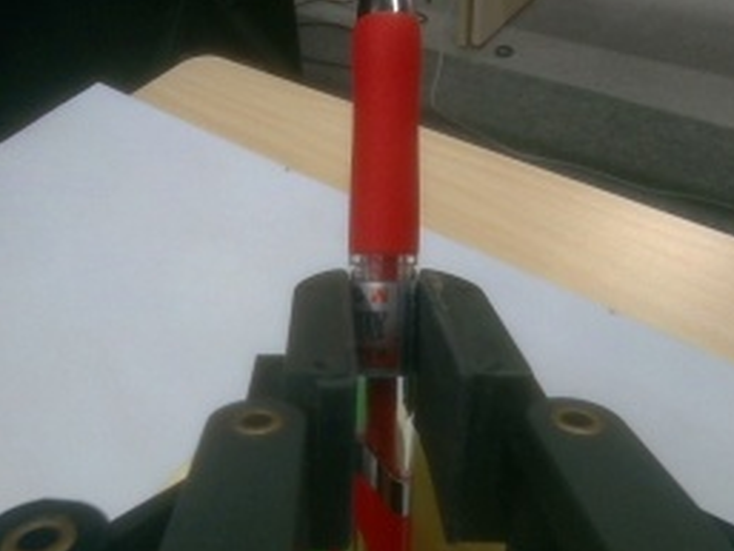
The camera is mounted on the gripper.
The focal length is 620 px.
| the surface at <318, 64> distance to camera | 174 cm |
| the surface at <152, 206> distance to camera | 36 cm |
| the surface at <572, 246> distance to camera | 35 cm |
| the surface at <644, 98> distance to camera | 154 cm |
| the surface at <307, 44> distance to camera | 181 cm |
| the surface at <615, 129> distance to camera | 147 cm |
